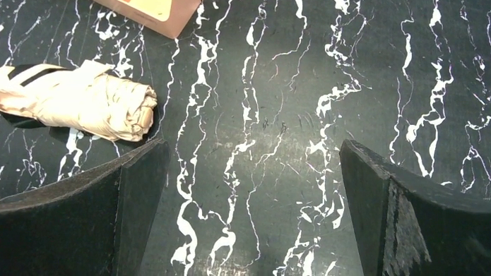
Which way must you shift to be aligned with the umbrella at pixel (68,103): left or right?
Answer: left
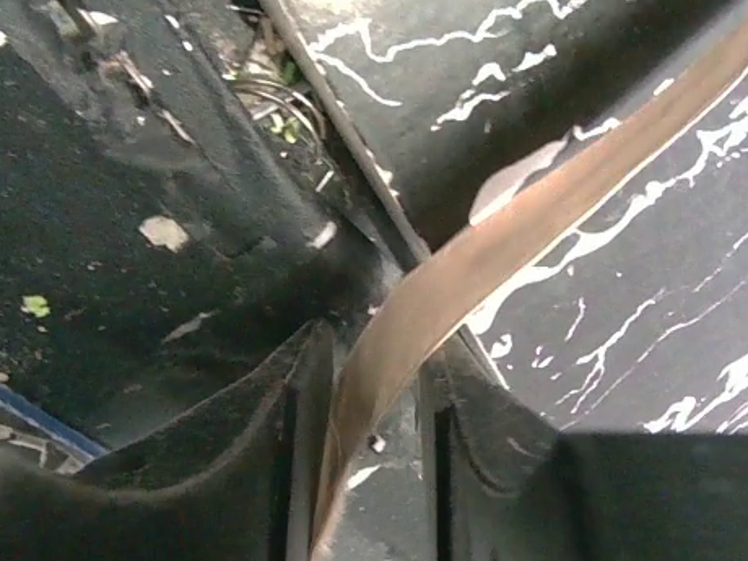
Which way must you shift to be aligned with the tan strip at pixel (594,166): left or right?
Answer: right
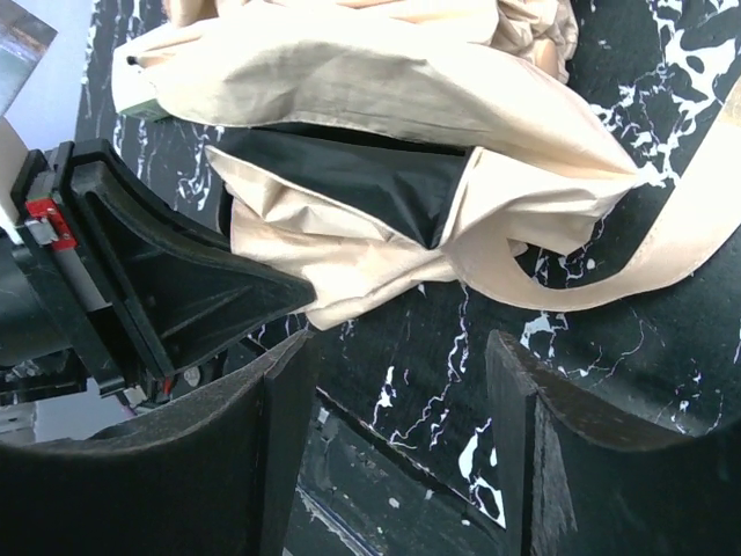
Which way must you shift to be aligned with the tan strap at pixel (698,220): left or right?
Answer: right
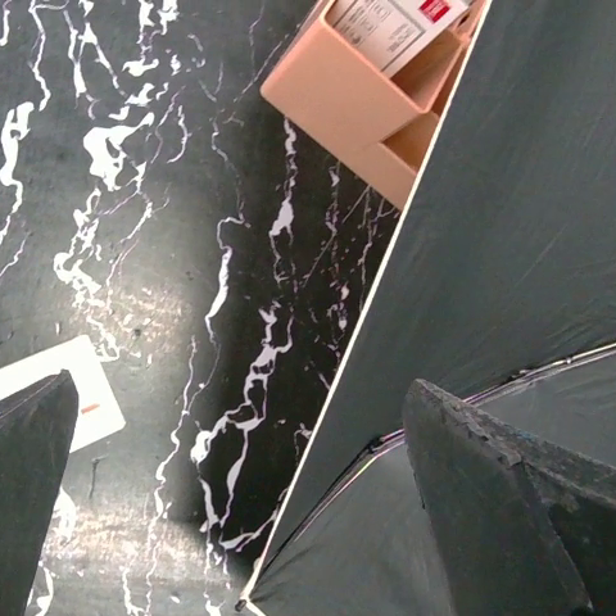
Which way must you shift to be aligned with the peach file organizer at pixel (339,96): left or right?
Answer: right
